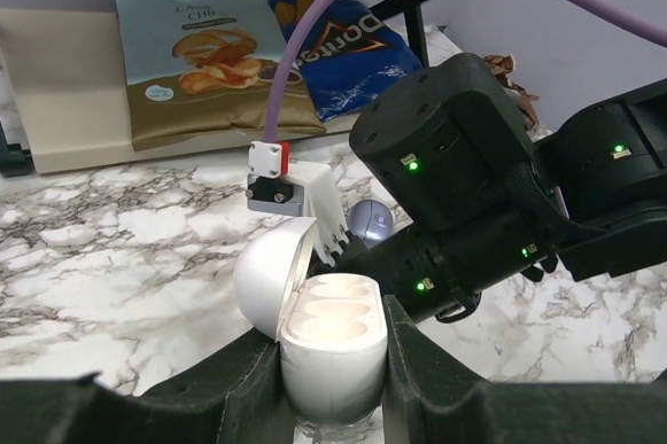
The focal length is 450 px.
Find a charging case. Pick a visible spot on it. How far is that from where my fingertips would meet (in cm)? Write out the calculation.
Where the fingertips would meet: at (340, 305), depth ≈ 14.9 cm
Charging case: at (325, 318), depth ≈ 10.3 cm
Ahead = object depth - fingertip depth = 10.3 - 14.9 = -4.6 cm
Right of the fingertips ≈ -0.2 cm
Down from the fingertips ≈ -0.3 cm
Straight-line distance = sqrt(ahead^2 + right^2 + down^2) = sqrt((-4.6)^2 + (-0.2)^2 + (-0.3)^2) = 4.6 cm
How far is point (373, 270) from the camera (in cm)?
26.5
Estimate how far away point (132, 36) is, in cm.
50.5
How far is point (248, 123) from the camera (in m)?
0.457
